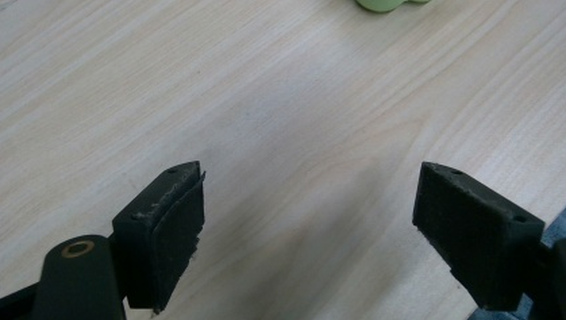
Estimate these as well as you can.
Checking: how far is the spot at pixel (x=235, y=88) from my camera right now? 14.3 cm
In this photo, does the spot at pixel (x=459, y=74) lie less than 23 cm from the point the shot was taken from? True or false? True
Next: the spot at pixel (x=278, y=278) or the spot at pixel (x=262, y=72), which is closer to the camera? The spot at pixel (x=278, y=278)
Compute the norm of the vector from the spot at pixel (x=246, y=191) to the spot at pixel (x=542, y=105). 14.6 cm
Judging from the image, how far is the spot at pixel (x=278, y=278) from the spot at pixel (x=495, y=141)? 11.6 cm
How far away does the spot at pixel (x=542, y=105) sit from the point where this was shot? 13.9 cm
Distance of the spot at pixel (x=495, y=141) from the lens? 13.4 cm
